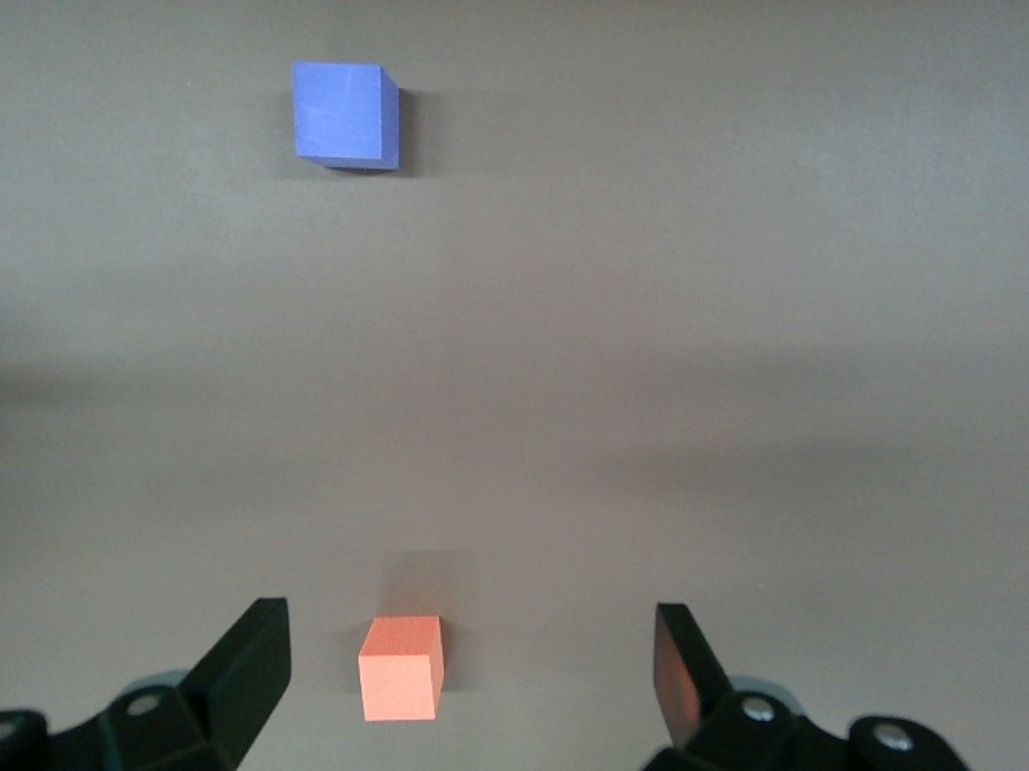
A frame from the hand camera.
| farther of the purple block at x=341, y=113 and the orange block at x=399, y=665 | the orange block |
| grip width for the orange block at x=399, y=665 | 7.5 cm |
